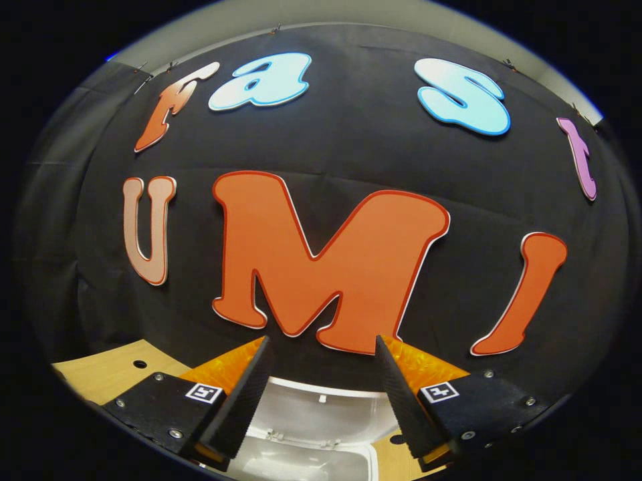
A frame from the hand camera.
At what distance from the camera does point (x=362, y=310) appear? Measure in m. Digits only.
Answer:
0.289
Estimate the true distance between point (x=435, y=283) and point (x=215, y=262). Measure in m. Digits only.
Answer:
0.355
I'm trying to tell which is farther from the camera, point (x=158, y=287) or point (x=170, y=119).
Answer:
point (x=158, y=287)
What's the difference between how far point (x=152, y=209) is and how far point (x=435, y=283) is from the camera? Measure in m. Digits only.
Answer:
0.086
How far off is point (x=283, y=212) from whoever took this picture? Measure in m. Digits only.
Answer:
0.292
